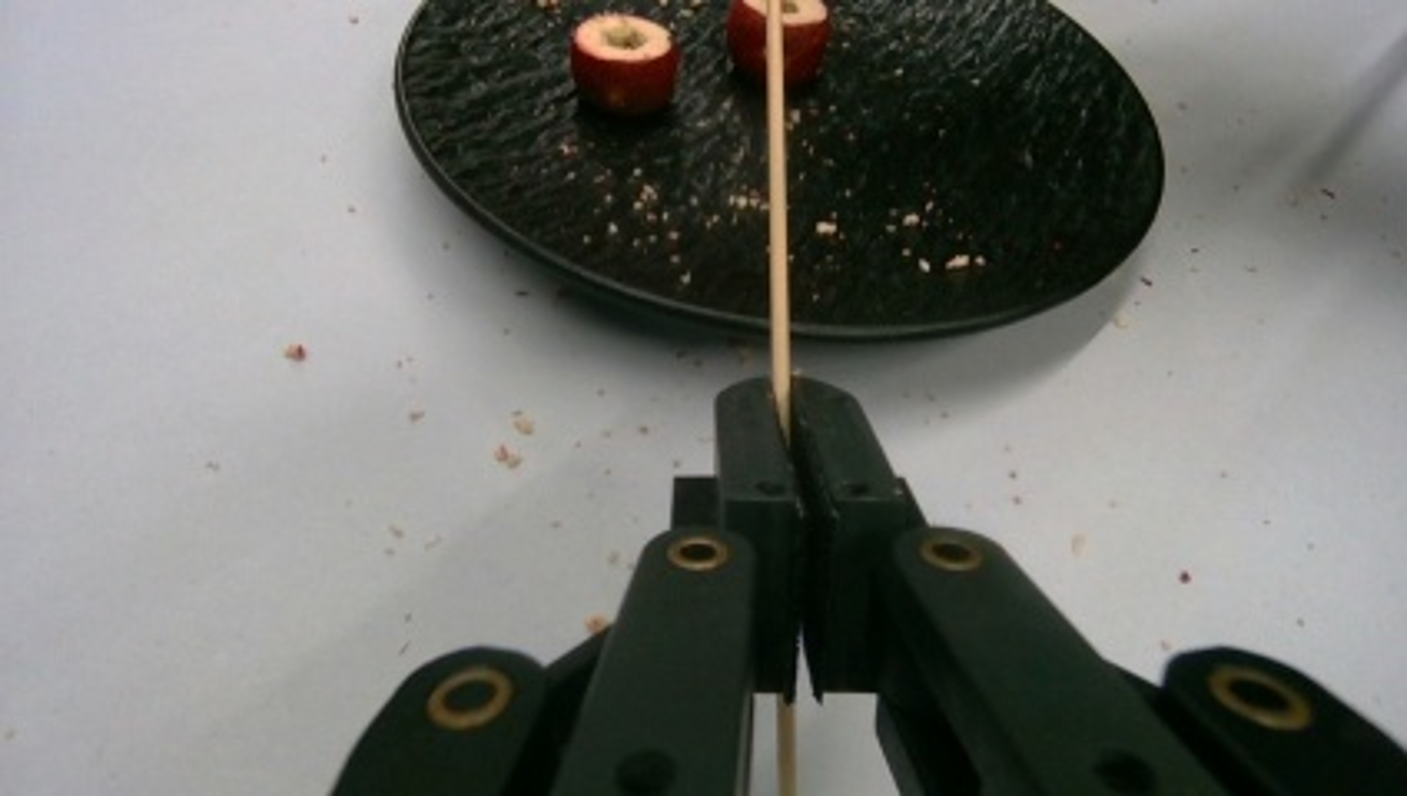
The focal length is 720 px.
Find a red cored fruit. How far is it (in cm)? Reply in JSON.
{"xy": [622, 44], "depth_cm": 19.9}
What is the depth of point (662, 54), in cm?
19.0
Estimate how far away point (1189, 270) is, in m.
0.199
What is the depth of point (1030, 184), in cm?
19.3
